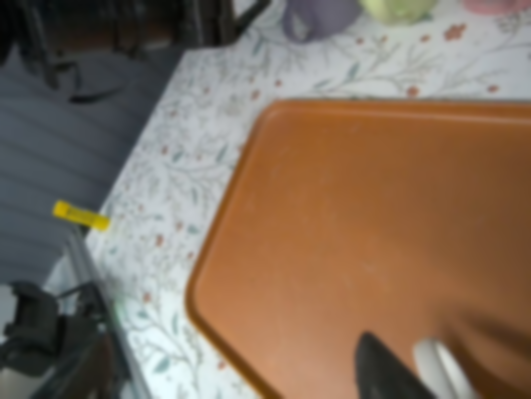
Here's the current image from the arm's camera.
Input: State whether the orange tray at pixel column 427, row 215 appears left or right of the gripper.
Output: Right
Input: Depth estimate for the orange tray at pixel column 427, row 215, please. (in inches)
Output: 9.3 inches
